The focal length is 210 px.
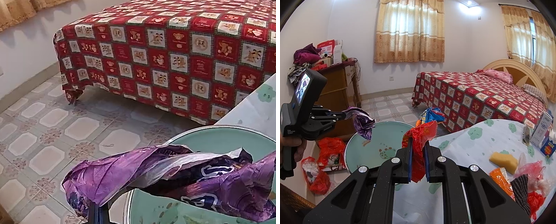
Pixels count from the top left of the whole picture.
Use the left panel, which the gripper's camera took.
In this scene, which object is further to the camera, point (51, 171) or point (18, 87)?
point (18, 87)

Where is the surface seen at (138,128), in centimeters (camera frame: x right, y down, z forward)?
(0.0, 9.3, 119.4)

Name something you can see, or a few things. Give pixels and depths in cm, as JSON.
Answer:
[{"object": "crumpled purple wrapper", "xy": [173, 183], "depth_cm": 11.1}]

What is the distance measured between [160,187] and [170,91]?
0.88m

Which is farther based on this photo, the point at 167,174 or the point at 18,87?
the point at 18,87

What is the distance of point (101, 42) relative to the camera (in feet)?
3.37

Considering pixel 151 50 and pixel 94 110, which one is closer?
pixel 151 50

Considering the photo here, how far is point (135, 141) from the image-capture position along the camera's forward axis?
1.12 m

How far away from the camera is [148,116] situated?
1.27 metres

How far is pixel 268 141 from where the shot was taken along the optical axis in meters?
0.23

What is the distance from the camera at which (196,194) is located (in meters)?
0.10

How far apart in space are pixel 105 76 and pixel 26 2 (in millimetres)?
1172

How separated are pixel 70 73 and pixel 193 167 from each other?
1.29m

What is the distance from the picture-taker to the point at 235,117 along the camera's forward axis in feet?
1.61

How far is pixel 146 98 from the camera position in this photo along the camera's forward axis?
3.551 feet

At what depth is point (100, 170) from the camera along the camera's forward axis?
120 millimetres

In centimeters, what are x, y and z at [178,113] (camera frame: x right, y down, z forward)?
(19.2, 0.1, 101.5)

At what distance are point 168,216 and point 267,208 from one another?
9.39 inches
